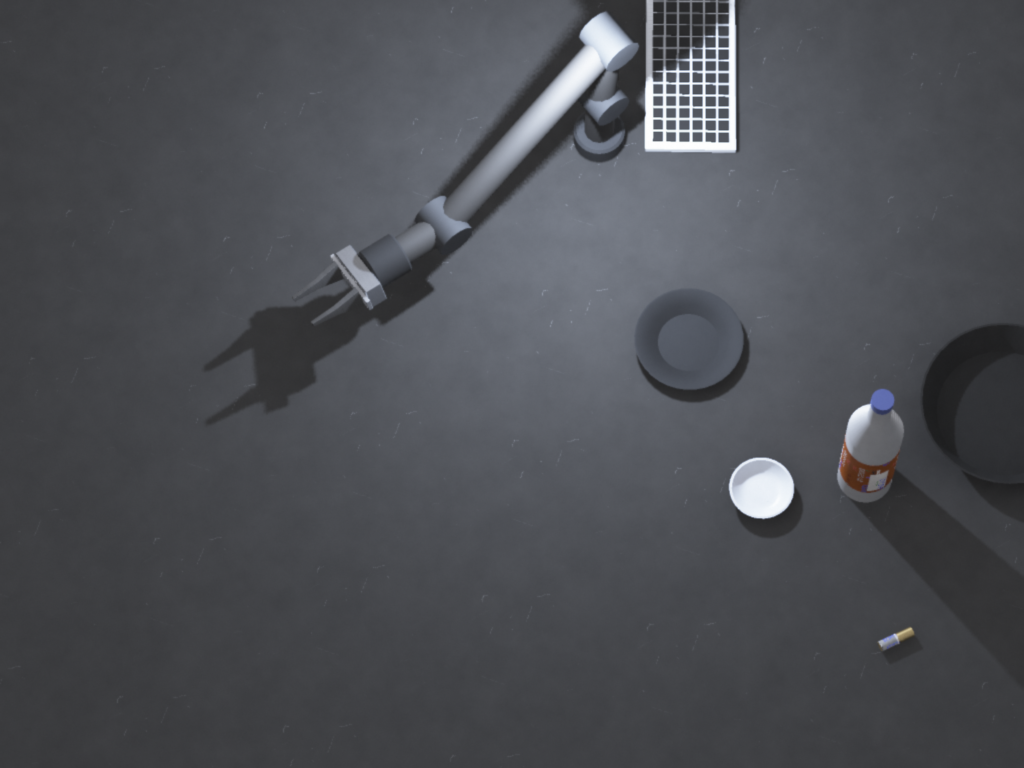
**How far is the bottle at [871, 449] from where the picture was taken?**
~4.95m

**Tell me the distance between the camera and the battery at [896, 639].**
~5.04m

**Say the depth of the bowl at [761, 488].**
~5.14m

**How far apart, point to point, are the battery at [896, 639] and the keyboard at [690, 76]?**
~0.90m

**Could you estimate how far the spot at [404, 226] is from the camera?**
~5.29m

**From the bottle at [871, 449], how far is the bowl at [761, 488]?**
~0.24m

**How far is the spot at [1013, 356] away from the spot at [1022, 250]?**
~0.17m

